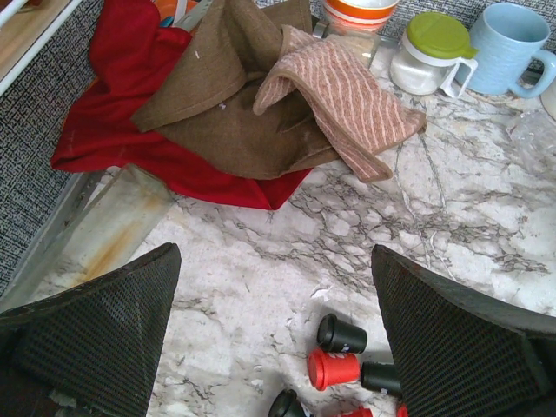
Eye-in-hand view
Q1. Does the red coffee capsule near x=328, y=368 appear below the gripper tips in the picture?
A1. Yes.

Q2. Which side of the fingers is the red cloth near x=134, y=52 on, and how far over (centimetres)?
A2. 17.9 centimetres to the left, more or less.

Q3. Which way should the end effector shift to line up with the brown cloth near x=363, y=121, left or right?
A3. Right, I think.

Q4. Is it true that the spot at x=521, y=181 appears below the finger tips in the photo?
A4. No.

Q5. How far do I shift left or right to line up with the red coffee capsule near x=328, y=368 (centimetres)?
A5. Best guess: 5.2 centimetres to the right.

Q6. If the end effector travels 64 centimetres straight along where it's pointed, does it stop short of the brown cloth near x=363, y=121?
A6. No.

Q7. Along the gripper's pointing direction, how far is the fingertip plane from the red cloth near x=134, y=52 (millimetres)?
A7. Still 354 millimetres.

